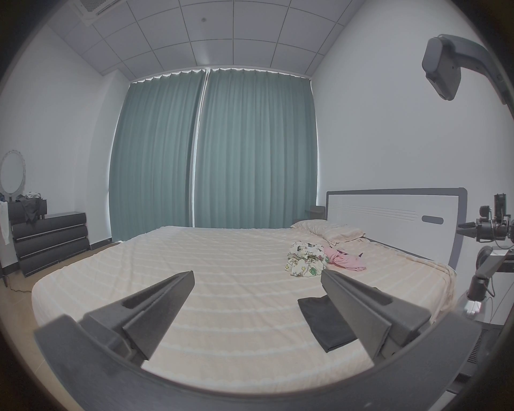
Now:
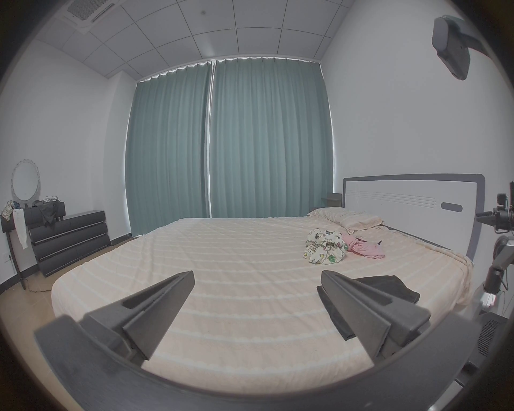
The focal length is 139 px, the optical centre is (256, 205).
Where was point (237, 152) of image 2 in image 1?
[223, 161]
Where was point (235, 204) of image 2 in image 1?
[219, 214]
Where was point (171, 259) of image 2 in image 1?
[151, 269]
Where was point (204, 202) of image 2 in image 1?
[188, 210]
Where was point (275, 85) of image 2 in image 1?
[265, 98]
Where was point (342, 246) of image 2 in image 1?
[323, 258]
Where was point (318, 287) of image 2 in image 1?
[299, 300]
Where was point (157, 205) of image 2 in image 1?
[140, 211]
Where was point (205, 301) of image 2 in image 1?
[185, 313]
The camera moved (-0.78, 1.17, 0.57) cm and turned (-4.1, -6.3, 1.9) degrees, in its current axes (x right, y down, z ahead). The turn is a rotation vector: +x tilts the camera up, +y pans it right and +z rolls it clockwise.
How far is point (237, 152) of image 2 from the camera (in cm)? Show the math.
Match in image 1: (223, 161)
Lens distortion: small
Corrected for the turn = (223, 161) rotated by (4.1, 6.3, -1.9) degrees = (237, 152)
Disparity in x = 237 - 237 = 0 px, too small to triangulate
Depth ~ 180.2 cm
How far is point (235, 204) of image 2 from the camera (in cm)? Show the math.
Match in image 1: (219, 214)
Lens distortion: small
Corrected for the turn = (219, 214) rotated by (4.1, 6.3, -1.9) degrees = (235, 205)
Disparity in y = 205 - 204 = 1 px, too small to triangulate
Depth ~ 190.4 cm
